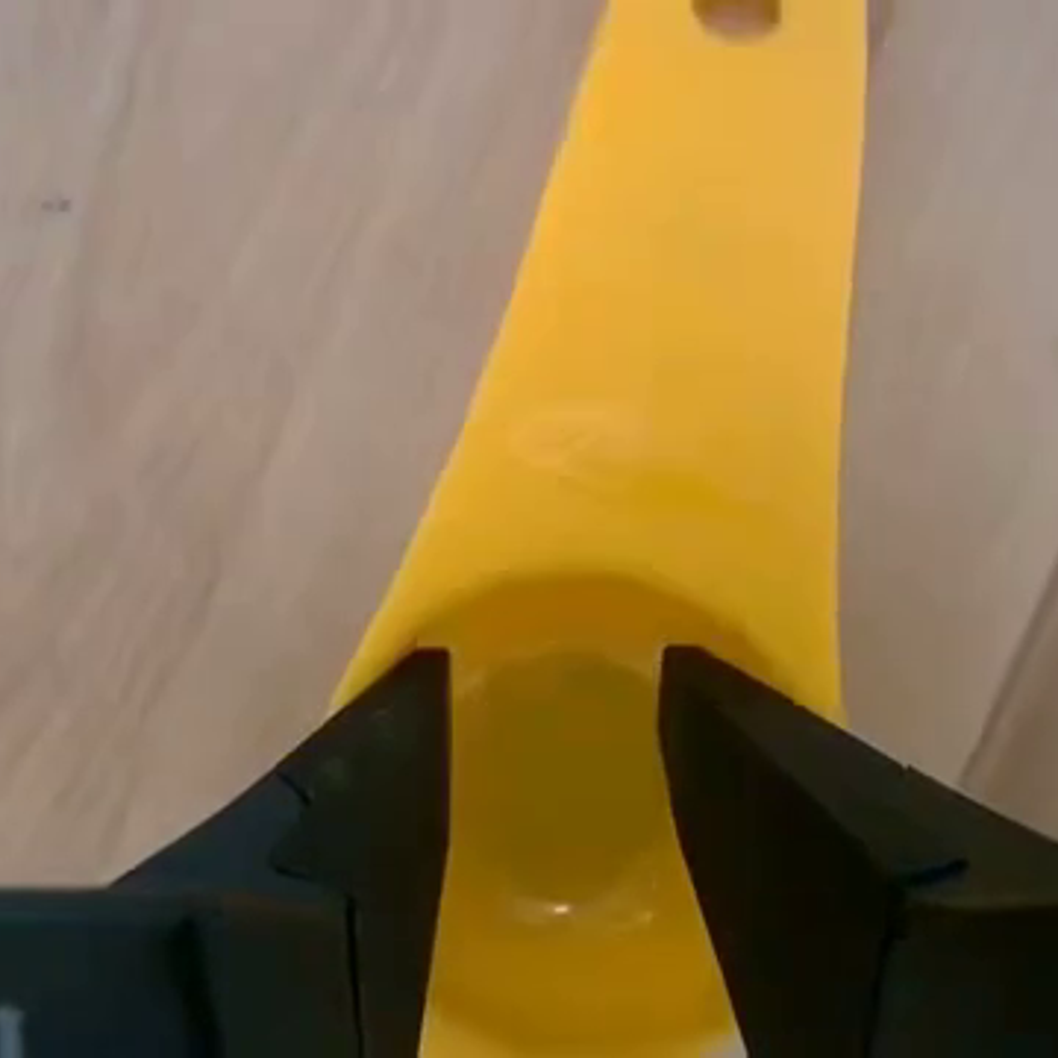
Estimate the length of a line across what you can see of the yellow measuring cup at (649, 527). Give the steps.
True span ~ 5.0 cm
Endpoints: (425, 518), (837, 535)
Apparent span = sqrt((837 - 425)**2 + (535 - 518)**2) = 412 px
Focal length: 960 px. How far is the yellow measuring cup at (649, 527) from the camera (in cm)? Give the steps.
Distance from the camera = focal length * true span / apparent span = 960 * 5.0 / 412 = 11.7 cm
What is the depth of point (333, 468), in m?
0.123
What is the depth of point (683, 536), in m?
0.115
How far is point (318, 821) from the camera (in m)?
0.066
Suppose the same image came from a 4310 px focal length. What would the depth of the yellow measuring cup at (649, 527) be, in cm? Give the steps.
Distance from the camera = focal length * true span / apparent span = 4310 * 5.0 / 412 = 52.3 cm
